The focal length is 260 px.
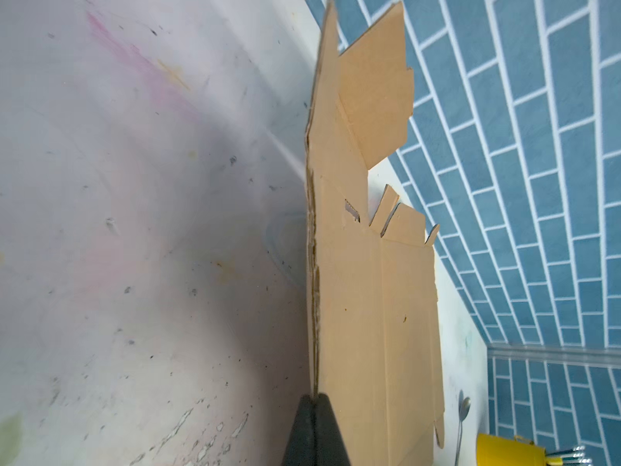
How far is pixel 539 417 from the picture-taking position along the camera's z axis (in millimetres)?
652

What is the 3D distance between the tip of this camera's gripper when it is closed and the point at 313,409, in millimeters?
11

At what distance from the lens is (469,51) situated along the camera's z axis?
1.181ft

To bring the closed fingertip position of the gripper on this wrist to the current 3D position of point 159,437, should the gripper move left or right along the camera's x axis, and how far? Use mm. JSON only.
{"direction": "left", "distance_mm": 86}

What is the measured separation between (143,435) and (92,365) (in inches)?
1.82

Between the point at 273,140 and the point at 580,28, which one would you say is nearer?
the point at 273,140

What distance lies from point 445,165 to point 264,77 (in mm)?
351

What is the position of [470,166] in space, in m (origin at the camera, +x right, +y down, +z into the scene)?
(0.276, -0.104, 0.459)

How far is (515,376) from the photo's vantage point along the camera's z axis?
0.739 metres

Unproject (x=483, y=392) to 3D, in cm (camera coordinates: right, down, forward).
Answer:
(46.5, 40.0, 66.6)

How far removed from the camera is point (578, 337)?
0.652 metres

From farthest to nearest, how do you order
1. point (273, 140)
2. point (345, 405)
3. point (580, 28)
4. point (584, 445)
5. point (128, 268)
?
point (584, 445), point (580, 28), point (273, 140), point (345, 405), point (128, 268)

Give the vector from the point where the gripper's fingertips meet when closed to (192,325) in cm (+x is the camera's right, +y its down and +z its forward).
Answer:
(-7.7, -0.1, 7.8)

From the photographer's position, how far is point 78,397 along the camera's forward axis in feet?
0.401

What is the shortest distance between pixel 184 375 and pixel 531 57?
1.610ft

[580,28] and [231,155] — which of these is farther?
[580,28]

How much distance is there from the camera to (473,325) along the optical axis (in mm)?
703

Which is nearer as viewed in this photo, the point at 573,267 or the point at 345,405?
the point at 345,405

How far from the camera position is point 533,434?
25.11 inches

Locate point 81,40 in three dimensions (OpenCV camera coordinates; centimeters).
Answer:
(-13.3, -10.3, 16.1)

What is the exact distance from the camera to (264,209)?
231mm

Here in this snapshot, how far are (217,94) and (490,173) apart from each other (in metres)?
0.447

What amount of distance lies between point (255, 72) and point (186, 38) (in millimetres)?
63

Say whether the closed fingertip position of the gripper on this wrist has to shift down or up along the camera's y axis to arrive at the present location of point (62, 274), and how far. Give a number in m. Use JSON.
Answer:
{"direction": "up", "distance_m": 0.039}

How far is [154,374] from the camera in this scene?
0.147 metres

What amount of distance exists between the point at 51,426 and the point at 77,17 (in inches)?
8.10

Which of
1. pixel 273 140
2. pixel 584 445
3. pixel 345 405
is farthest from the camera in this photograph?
pixel 584 445
